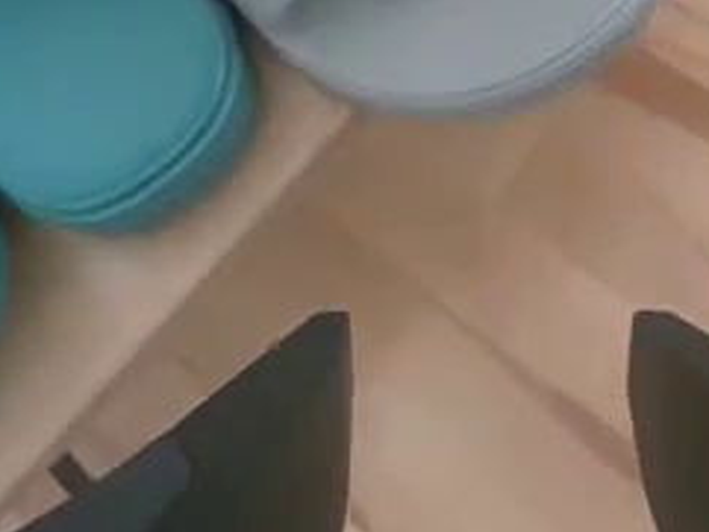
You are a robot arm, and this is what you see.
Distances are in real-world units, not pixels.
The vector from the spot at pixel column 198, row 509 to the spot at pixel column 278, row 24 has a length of 8.1 inches.
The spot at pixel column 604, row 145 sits 15.8 inches from the camera.
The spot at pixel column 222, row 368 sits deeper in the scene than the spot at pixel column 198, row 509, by 14.3 inches.
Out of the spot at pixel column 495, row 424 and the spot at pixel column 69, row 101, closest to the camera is the spot at pixel column 69, row 101.
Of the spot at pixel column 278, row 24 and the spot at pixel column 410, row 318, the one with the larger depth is the spot at pixel column 410, row 318.
